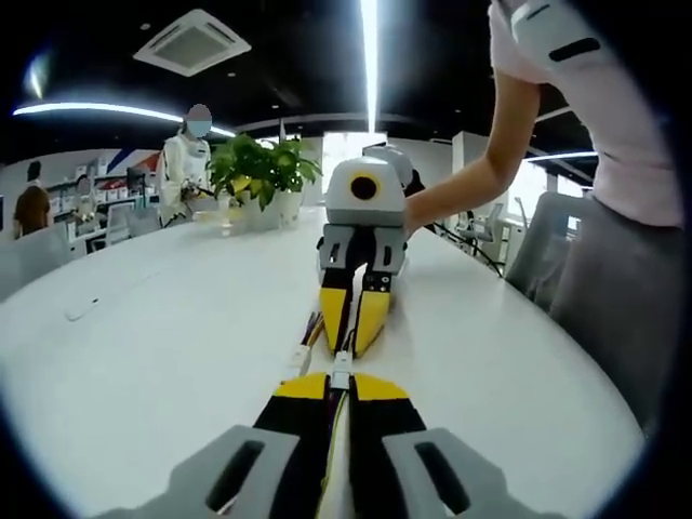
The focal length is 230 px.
Is point (343, 255) more in the foreground than point (168, 382)?
A. No
B. Yes
A
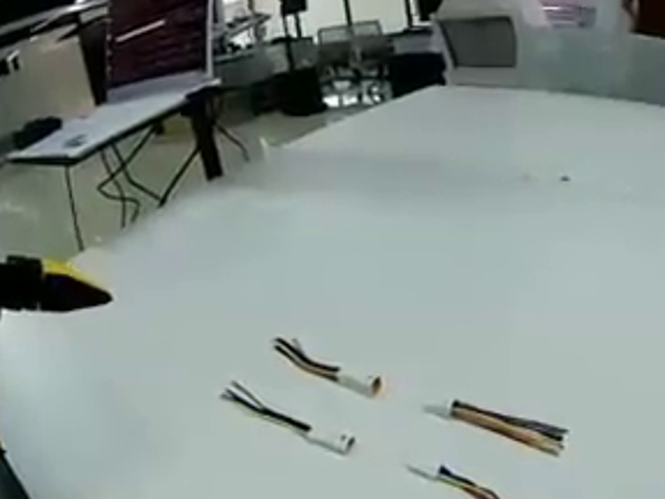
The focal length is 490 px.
Is point (288, 398) more in the foreground than point (281, 96)?
A. Yes
B. No
A
